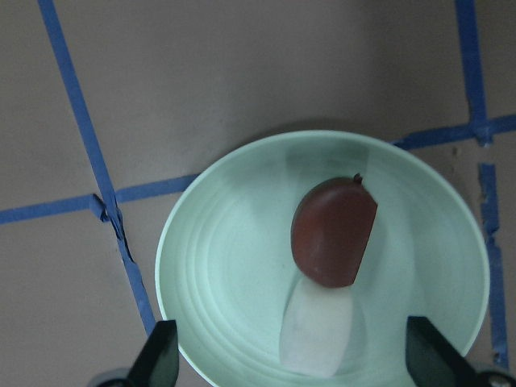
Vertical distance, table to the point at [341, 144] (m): 0.02
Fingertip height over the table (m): 0.09
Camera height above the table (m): 0.23
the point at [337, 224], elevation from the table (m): 0.04
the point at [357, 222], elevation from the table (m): 0.04
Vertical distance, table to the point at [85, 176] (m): 0.00
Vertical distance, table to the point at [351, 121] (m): 0.00
